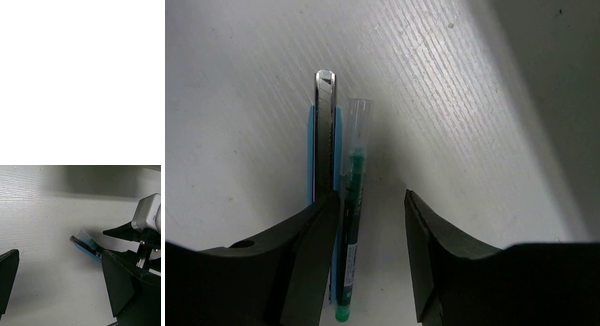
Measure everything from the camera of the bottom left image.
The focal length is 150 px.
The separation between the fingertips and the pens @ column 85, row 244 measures 17.3 cm.
